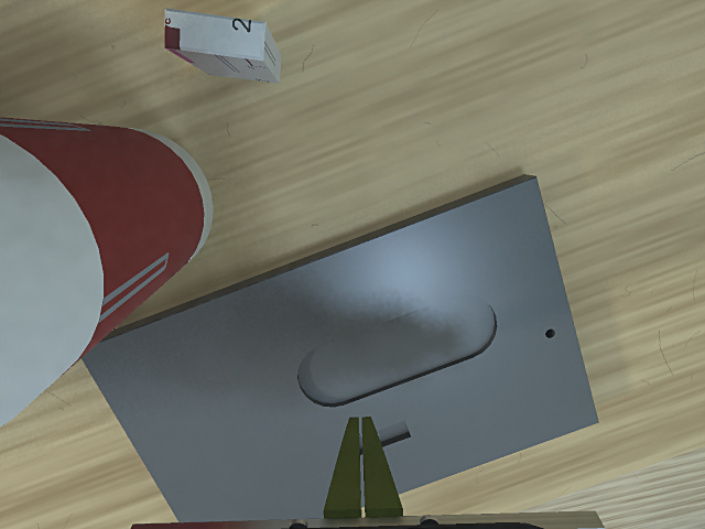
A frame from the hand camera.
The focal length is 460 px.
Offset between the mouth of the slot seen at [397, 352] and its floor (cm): 0.3
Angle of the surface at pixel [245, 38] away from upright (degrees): 90
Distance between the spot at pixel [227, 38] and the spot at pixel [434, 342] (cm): 13.9
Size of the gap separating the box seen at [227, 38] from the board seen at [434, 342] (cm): 6.7
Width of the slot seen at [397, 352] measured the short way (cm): 3.0
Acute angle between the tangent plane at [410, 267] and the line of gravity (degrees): 90
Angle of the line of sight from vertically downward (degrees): 15
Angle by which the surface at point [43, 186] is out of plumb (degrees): 0
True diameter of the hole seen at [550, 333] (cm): 0.4
